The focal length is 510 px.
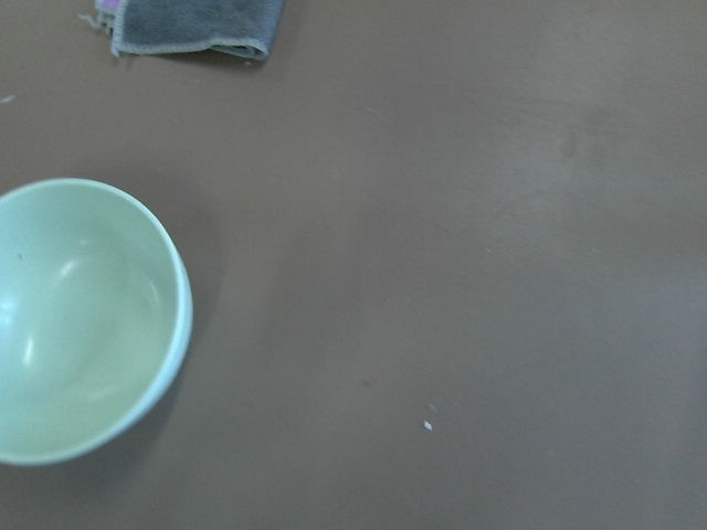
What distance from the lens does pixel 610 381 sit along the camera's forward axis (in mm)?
269

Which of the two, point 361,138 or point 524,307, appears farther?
point 361,138

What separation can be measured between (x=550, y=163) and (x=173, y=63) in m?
0.252

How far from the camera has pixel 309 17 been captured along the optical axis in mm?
344

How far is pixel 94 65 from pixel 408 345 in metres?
0.281

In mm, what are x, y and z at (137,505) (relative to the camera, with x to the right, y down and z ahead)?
(-115, 128, 269)

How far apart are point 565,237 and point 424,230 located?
0.079 m

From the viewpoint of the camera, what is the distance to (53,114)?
13.32 inches

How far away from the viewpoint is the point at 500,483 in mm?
260

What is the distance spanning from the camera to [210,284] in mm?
300

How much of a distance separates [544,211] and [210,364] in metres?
0.210

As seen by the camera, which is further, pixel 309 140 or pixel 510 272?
pixel 309 140

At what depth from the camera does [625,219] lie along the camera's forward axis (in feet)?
0.956

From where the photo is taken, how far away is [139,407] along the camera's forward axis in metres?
0.241

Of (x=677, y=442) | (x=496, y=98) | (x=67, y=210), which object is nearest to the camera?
(x=677, y=442)

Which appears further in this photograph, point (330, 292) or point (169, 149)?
point (169, 149)

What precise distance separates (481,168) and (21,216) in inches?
10.33

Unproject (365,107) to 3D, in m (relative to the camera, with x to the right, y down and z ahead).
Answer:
(0.006, -0.098, 0.323)

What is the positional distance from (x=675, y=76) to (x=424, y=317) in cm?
21.6

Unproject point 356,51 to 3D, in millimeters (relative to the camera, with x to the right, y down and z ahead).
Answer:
(1, -139, 334)

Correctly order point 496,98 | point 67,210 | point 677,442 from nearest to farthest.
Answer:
point 677,442
point 67,210
point 496,98

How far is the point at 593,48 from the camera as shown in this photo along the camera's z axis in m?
0.322

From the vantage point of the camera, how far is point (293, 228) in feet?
0.999
